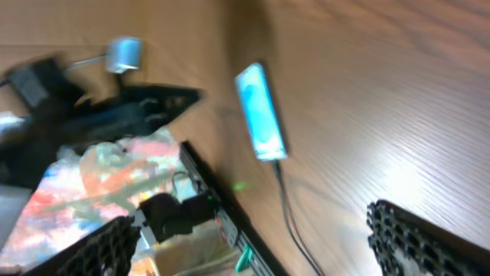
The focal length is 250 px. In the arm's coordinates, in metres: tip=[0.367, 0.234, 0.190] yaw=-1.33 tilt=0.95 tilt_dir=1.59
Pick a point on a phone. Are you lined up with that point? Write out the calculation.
Phone: pixel (250, 80)
Spot straight below the gripper: (433, 144)
Error right in the image ~ -0.243 m
Error up in the image ~ 0.046 m
Image right, in the arm's axes = (cos(yaw), sin(yaw)) = (cos(-1.33), sin(-1.33)) = (0.238, -0.971)
Image up, in the arm's axes = (-sin(yaw), cos(yaw)) = (0.971, 0.238)
Move = error right * image right + error up * image up = -0.243 * (0.238, -0.971) + 0.046 * (0.971, 0.238) = (-0.013, 0.247) m
Target = tip + move = (0.367, 0.234) + (-0.013, 0.247) = (0.354, 0.481) m
Distance to move = sqrt((-0.013)**2 + 0.247**2) = 0.247 m
Lined up (within 0.02 m)? 0.247 >= 0.02, so no
